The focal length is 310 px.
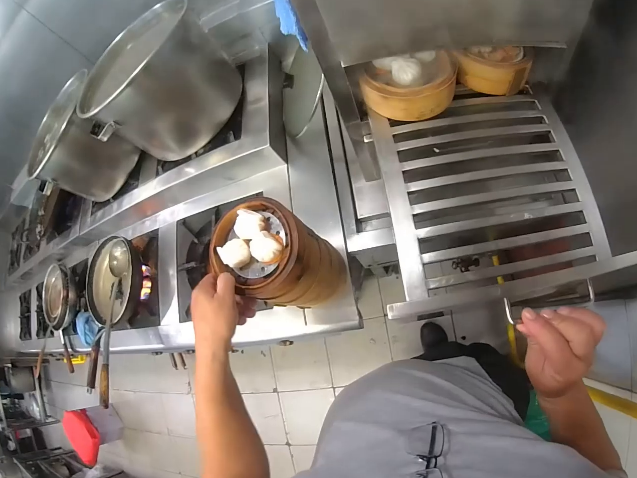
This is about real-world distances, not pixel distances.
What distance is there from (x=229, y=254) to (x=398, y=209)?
9.61 inches

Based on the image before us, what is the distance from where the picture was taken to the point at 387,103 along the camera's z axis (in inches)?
15.61

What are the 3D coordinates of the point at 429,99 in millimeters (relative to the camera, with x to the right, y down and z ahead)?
(144, -190, 365)

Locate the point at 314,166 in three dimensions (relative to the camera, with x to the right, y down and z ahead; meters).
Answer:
(-0.012, -0.196, 0.823)

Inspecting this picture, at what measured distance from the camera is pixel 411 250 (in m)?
0.367

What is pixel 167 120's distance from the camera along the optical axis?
0.750 metres

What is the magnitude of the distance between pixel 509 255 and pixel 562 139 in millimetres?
223

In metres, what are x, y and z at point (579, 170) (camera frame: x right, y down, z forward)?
(0.372, -0.111, 0.322)

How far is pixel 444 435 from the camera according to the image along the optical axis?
24.4 centimetres

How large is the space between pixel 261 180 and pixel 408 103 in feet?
1.697

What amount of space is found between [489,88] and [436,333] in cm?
114.2

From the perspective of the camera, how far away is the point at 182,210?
0.906m

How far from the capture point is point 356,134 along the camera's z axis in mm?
508

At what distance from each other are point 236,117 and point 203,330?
593mm

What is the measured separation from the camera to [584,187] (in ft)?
1.029

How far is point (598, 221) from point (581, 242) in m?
0.048

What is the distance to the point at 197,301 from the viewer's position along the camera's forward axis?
1.291 feet

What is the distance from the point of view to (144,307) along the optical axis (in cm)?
87.5

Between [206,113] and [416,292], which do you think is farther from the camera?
[206,113]
